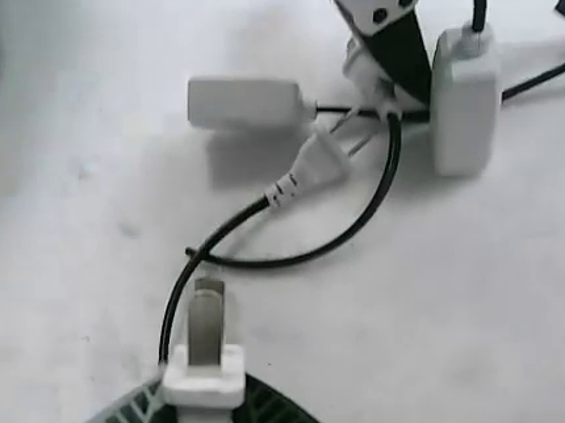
> If this photo were rotated 180 degrees, which side would the white adapter at (467, 67) be on, left or right?
left
> If the white adapter at (467, 67) were pushed a little toward the right edge of the frame, would it get farther from the centre?
yes
